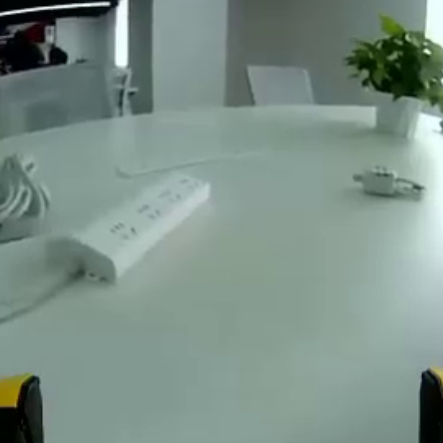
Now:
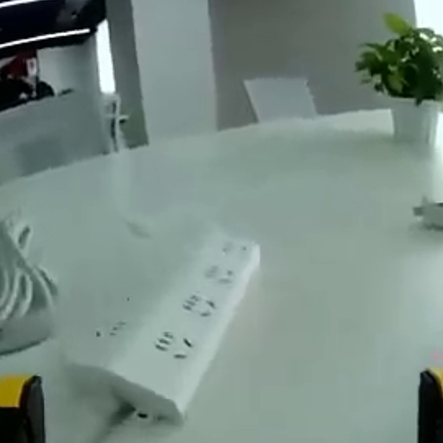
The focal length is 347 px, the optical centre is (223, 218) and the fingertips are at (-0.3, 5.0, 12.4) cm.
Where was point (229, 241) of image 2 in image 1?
[187, 178]
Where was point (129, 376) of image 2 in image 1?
[86, 242]
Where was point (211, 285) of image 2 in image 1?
[161, 201]
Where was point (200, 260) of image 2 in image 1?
[158, 187]
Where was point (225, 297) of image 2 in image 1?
[170, 210]
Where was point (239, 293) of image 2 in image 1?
[184, 211]
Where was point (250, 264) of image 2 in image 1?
[198, 194]
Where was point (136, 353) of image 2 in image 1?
[94, 231]
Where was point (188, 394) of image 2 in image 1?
[127, 263]
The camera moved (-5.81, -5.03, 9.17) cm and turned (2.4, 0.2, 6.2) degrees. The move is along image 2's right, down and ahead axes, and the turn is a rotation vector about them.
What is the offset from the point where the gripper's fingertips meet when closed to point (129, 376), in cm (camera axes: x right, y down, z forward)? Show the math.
Same point in image 1: (86, 242)
Lens distortion: too large to triangulate
Depth by eye ≈ 19.0 cm
Right of the camera ≈ -5.7 cm
Down from the camera ≈ 9.6 cm
From the fingertips = (right, down, depth) - fingertips = (-5.7, 9.6, 19.0) - (-0.3, 5.0, 12.4) = (-5.4, 4.6, 6.6) cm
Between the fingers? no
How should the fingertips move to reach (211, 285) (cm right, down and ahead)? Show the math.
Same point in image 1: (161, 201)
Lens distortion: small
Corrected for the turn = (161, 201) rotated by (-2.4, -0.2, -6.2) degrees = (159, 222)
Shift in y = 222 - 285 = -63 px
Pixels from centre = 222 - 218 = 4 px
Depth = (focal length * move down - pixels from centre * move ahead) / shift = (347 * (-5.03) - 4 * 9.17) / (-63) = (-1745.41 - 36.68) / (-63) = -1782.09 / (-63) = 28.3 cm
Right of the camera = (x - centre x) * depth / focal length = (211 - 223) * 28.3 / 347 = -1.0 cm
Down from the camera = (y - centre y) * depth / focal length = (285 - 218) * 28.3 / 347 = 5.5 cm
From the fingertips = (right, down, depth) - fingertips = (-1.0, 5.5, 28.3) - (-0.3, 5.0, 12.4) = (-0.7, 0.5, 15.9) cm
Between the fingers? no
